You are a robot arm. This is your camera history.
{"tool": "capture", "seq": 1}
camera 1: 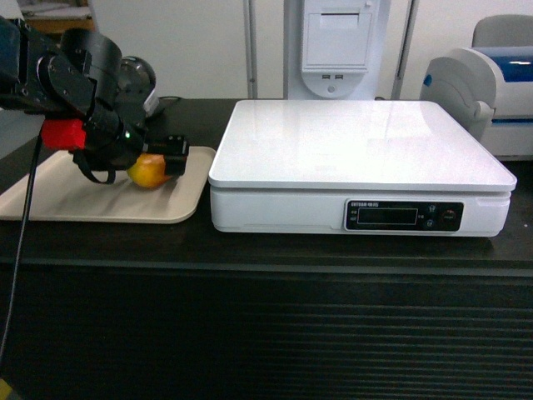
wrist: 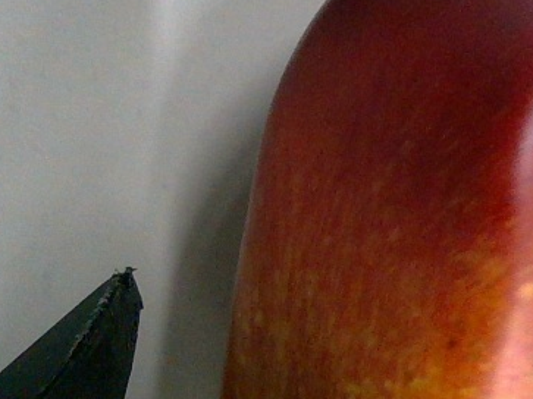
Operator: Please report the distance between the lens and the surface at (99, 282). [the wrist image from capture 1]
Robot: 0.115 meters
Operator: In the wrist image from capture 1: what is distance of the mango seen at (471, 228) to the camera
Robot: 0.057 meters
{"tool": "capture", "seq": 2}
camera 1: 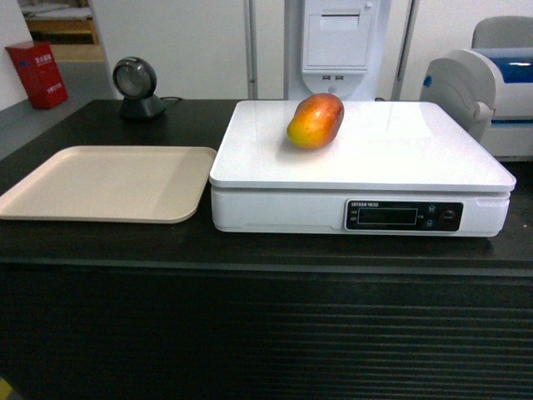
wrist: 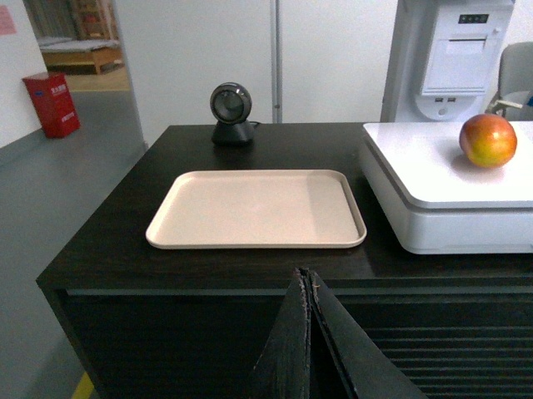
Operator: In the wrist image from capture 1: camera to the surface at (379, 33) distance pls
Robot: 0.066 meters
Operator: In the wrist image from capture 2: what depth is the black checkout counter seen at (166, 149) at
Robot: 0.750 meters
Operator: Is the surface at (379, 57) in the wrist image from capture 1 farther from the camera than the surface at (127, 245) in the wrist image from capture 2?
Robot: no
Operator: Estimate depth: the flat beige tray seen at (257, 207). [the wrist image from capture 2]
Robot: 0.537 meters
